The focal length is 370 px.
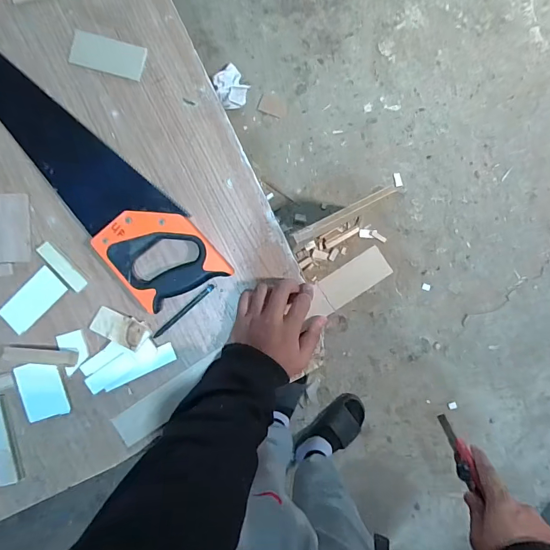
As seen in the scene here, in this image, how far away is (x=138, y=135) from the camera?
1.618 feet

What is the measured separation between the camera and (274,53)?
48.90 inches

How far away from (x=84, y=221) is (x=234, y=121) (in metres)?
0.847

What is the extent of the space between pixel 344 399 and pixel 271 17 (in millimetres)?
1281

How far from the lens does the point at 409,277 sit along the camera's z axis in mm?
1250

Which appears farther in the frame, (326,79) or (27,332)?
(326,79)

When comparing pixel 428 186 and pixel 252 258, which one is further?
pixel 428 186

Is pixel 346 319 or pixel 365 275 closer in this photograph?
pixel 365 275

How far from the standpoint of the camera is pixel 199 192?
492 millimetres

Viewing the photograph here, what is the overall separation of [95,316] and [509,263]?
1.259 m

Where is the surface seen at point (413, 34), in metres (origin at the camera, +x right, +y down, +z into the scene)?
(0.465, -0.806, 1.244)

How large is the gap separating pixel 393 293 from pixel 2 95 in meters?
1.100

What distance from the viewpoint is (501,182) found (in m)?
1.233

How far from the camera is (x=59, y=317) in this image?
0.492 meters

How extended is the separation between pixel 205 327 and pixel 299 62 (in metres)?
1.091

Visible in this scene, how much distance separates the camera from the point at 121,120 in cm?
49.3

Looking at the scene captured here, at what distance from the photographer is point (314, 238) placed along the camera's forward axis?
1214mm

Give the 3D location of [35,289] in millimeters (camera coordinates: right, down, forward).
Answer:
(-310, 19, 490)

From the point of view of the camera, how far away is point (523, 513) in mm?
368

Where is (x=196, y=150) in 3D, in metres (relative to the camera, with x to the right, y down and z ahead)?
(-0.103, -0.163, 0.491)

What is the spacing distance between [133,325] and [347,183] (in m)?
0.946
